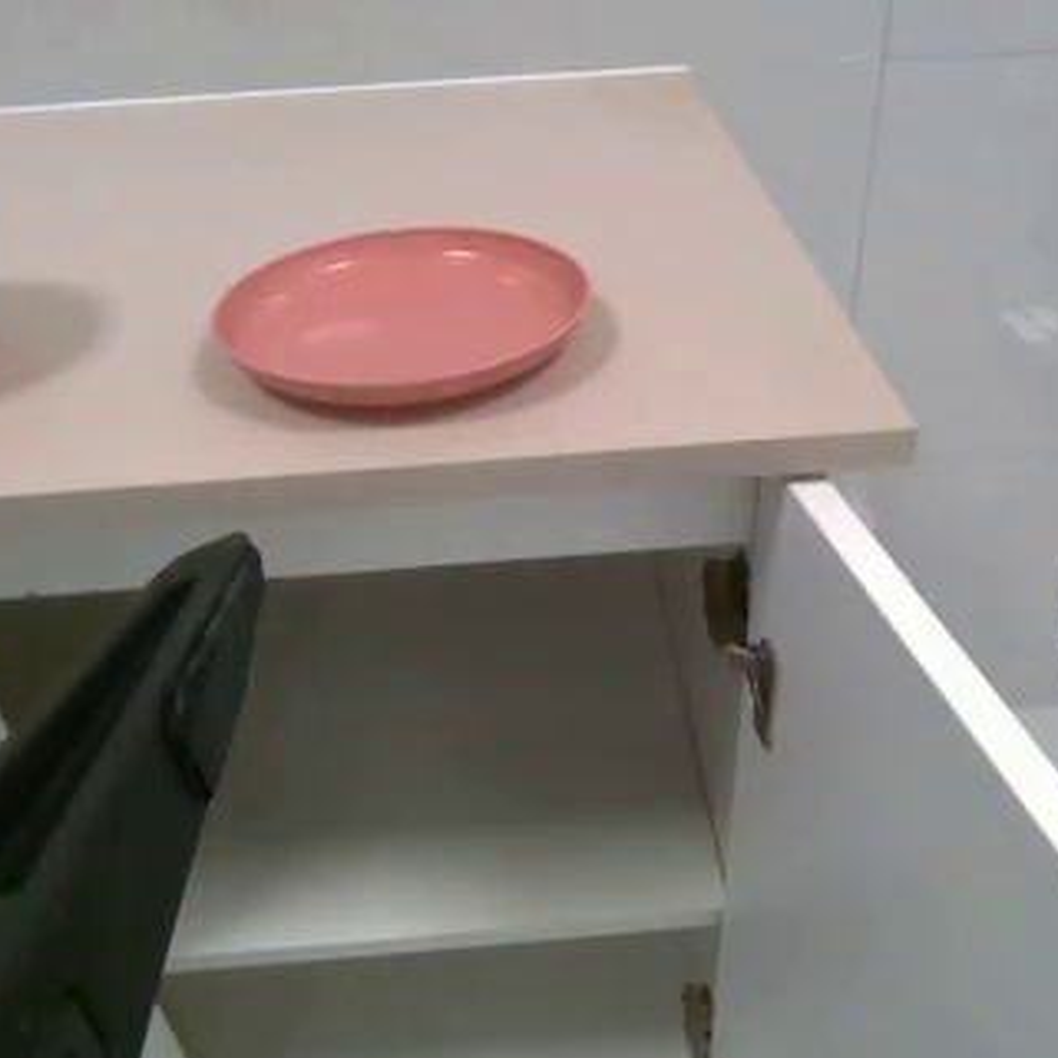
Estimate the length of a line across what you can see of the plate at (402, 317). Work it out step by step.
True size: about 16.3 cm
Edges: (221, 340), (588, 294)
Apparent size = sqrt((588 - 221)^2 + (340 - 294)^2) = 370 px
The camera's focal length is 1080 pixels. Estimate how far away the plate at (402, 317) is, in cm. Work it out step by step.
Distance = focal length * true size / apparent size = 1080 * 16.3 / 370 = 47.6 cm
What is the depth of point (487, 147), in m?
0.722
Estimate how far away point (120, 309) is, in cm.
53.4
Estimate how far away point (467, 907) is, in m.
0.671
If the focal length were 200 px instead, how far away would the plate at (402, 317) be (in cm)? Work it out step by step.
Distance = focal length * true size / apparent size = 200 * 16.3 / 370 = 8.8 cm
